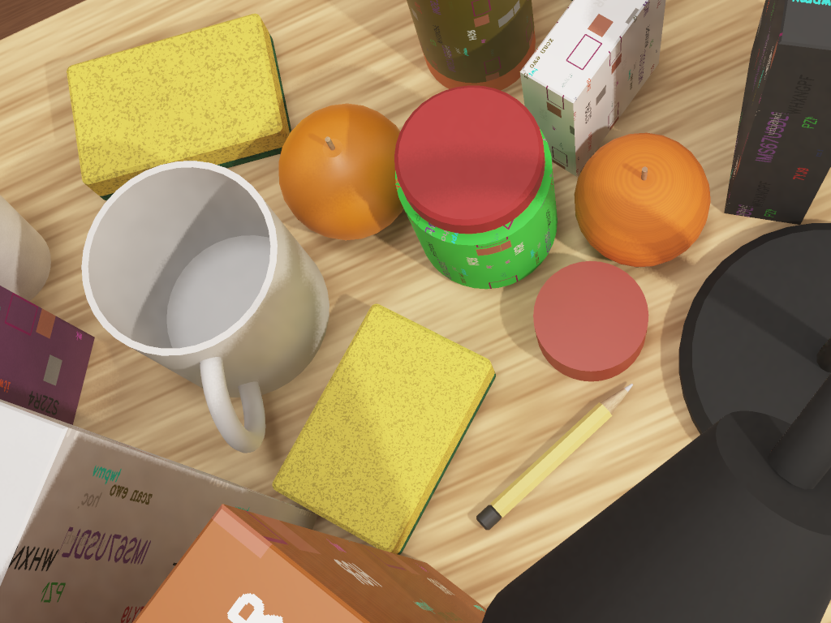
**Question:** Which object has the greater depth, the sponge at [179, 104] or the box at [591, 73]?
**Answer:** The sponge.

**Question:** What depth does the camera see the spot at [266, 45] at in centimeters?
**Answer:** Around 58.6 centimeters.

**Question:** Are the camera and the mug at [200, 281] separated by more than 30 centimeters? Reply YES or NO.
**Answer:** YES.

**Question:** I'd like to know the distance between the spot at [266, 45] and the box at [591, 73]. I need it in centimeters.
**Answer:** Around 18.6 centimeters.

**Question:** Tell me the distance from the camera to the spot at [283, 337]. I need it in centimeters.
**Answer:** Around 51.3 centimeters.

